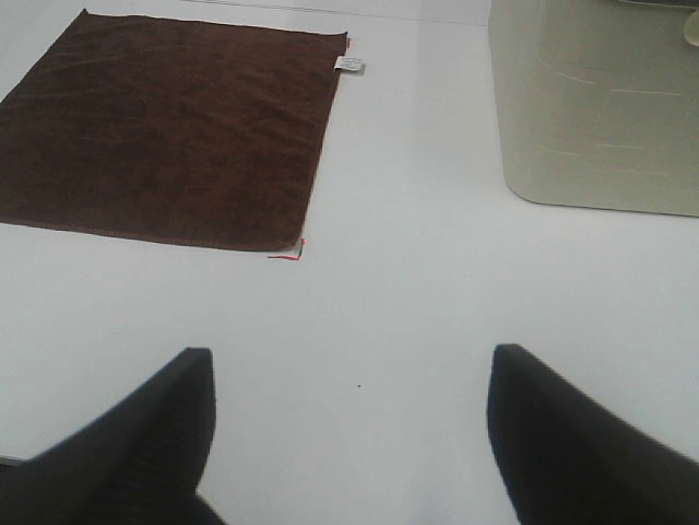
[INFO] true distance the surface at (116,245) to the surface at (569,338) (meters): 0.36
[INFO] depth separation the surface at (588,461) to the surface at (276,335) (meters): 0.32
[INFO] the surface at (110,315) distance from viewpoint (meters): 0.40
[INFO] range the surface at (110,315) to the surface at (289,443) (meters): 0.17
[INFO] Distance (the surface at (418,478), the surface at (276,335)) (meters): 0.14
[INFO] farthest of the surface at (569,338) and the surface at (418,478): surface at (569,338)
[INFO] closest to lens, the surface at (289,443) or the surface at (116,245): surface at (289,443)
